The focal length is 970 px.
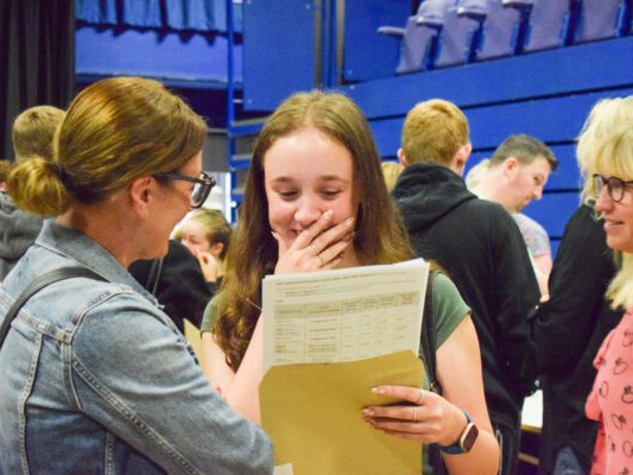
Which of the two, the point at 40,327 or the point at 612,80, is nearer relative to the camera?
the point at 40,327

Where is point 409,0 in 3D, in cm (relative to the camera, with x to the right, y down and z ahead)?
(94, -241, 989)

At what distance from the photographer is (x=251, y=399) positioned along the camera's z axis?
1442 millimetres

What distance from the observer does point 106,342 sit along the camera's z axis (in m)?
1.27

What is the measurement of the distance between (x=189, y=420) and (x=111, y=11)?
10.8m

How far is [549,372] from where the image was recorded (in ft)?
9.38

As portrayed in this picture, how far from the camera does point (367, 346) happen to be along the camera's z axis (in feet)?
4.55

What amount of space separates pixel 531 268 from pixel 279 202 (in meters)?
1.72

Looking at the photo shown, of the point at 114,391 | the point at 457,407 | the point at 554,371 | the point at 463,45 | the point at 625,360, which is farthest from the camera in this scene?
the point at 463,45

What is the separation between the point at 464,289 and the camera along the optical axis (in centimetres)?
308

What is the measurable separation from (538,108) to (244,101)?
154 inches

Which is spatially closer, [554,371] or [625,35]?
[554,371]

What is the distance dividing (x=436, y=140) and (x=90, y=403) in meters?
2.15

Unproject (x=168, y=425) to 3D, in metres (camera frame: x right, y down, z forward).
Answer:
(-0.20, 0.25, 1.28)

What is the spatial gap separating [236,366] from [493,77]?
5885 mm

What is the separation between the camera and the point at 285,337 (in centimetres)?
135

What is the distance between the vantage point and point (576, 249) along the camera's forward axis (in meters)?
2.80

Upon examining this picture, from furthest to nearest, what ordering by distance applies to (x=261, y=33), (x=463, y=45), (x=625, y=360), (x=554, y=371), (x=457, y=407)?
(x=261, y=33) → (x=463, y=45) → (x=554, y=371) → (x=625, y=360) → (x=457, y=407)

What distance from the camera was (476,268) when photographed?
308 centimetres

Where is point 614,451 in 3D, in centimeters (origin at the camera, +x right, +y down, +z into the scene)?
(67, 49, 220)

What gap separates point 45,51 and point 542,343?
28.3 feet

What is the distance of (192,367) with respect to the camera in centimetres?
132

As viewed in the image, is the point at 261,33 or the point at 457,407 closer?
the point at 457,407
